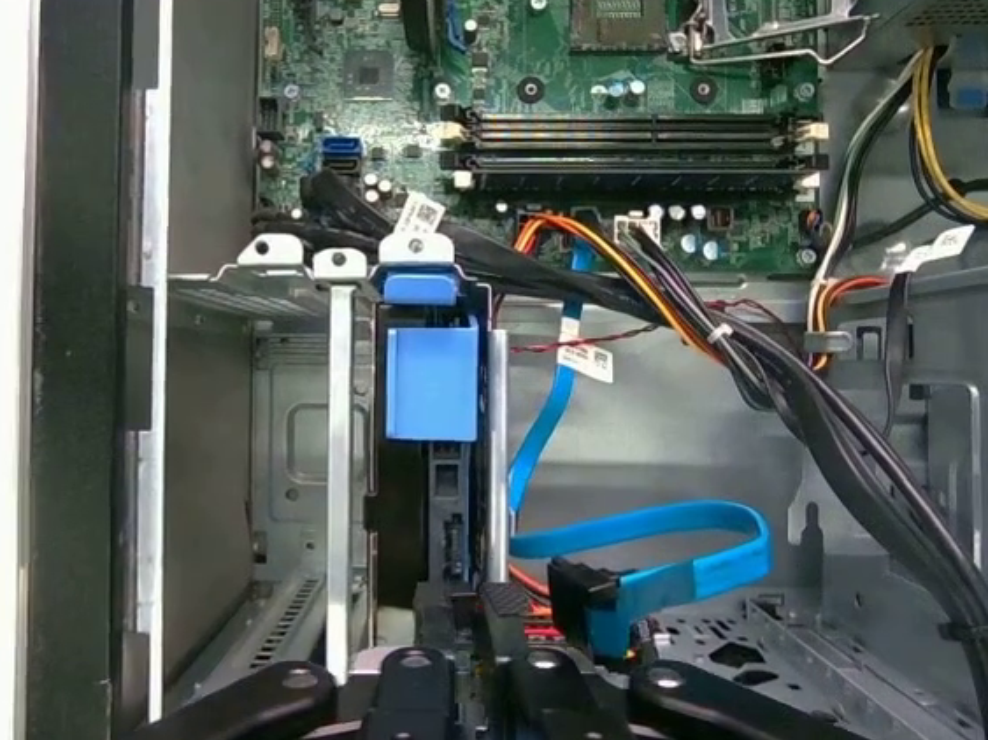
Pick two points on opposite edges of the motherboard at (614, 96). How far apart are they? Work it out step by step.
Actual span ≈ 24.3 cm
Endpoints: (260, 96), (820, 96)
Span in the image = 820 − 260 = 560 px
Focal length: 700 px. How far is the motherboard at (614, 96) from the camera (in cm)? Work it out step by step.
Depth = focal length × actual span / span in the image = 700 × 24.3 / 560 = 30.4 cm
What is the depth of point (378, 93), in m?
0.305
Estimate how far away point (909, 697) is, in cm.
22.7
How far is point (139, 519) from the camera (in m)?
0.152
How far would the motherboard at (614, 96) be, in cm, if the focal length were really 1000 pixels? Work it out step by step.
Depth = focal length × actual span / span in the image = 1000 × 24.3 / 560 = 43.4 cm
